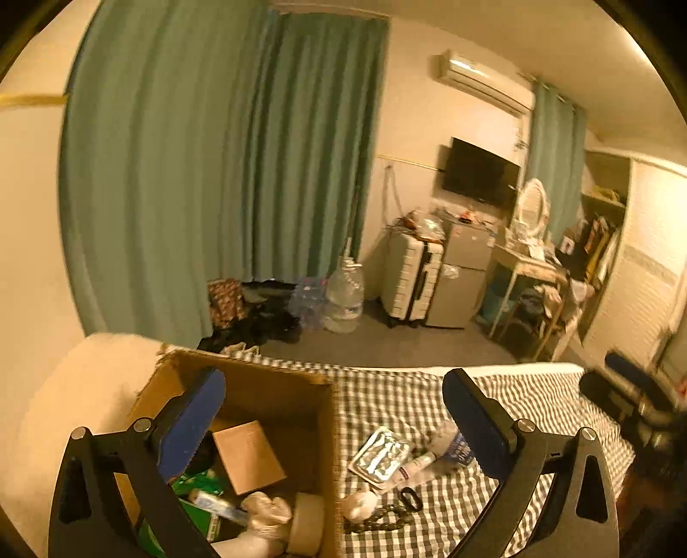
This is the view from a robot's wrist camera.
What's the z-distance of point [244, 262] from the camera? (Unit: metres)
~1.915 metres.
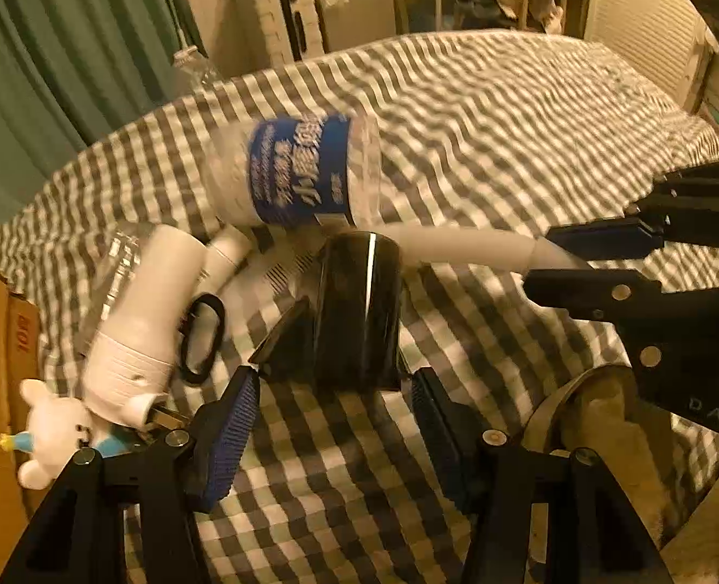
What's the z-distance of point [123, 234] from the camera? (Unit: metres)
~0.173 metres.
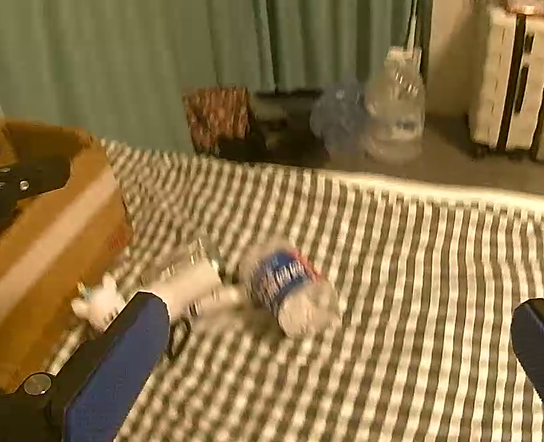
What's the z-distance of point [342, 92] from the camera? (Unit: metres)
~1.666 metres.
